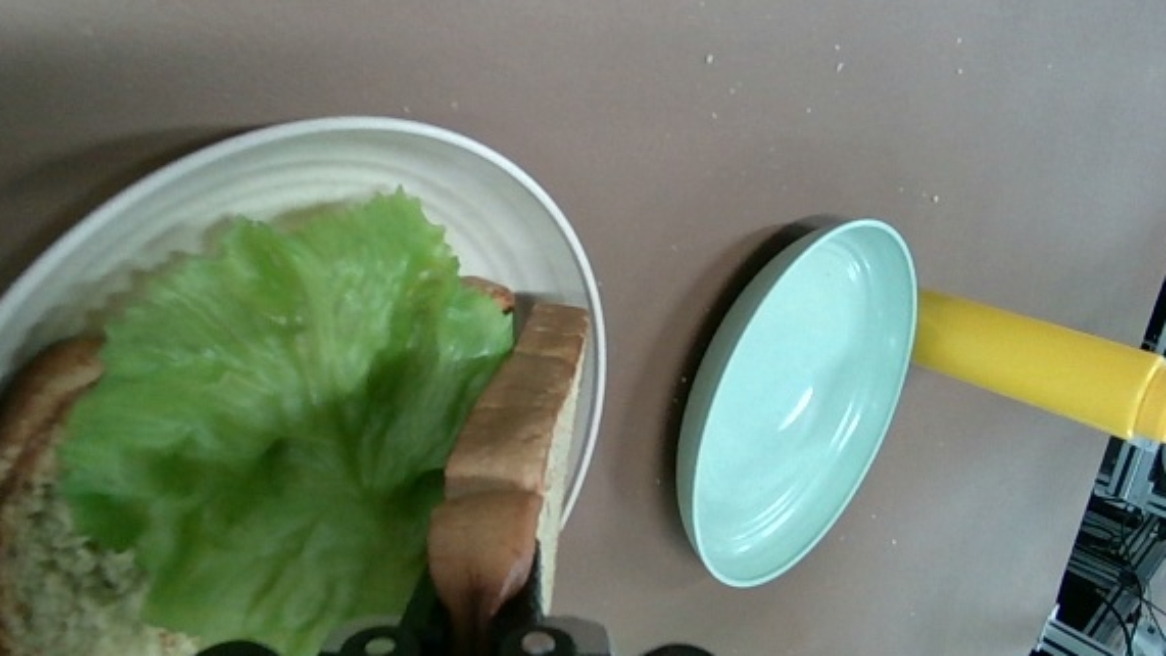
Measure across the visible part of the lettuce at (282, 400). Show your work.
Real size ~ 11.1 cm
Edge pixels: (190, 631), (361, 205)
Size in pixels = sqrt((361 - 190)**2 + (631 - 205)**2) = 459 px
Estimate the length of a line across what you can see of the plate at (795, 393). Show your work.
Real size ~ 19.6 cm
Edge pixels: (713, 575), (872, 219)
Size in pixels = sqrt((872 - 713)**2 + (575 - 219)**2) = 390 px
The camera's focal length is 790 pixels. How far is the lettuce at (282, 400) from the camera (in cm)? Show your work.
Distance = focal length * real size / size in pixels = 790 * 11.1 / 459 = 19.1 cm
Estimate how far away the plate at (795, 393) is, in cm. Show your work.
Distance = focal length * real size / size in pixels = 790 * 19.6 / 390 = 39.7 cm
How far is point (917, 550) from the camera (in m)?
0.696
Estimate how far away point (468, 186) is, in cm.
23.5
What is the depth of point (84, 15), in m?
0.172
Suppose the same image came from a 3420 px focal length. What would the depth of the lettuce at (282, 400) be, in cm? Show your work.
Distance = focal length * real size / size in pixels = 3420 * 11.1 / 459 = 82.7 cm
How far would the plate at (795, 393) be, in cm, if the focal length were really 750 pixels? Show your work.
Distance = focal length * real size / size in pixels = 750 * 19.6 / 390 = 37.7 cm
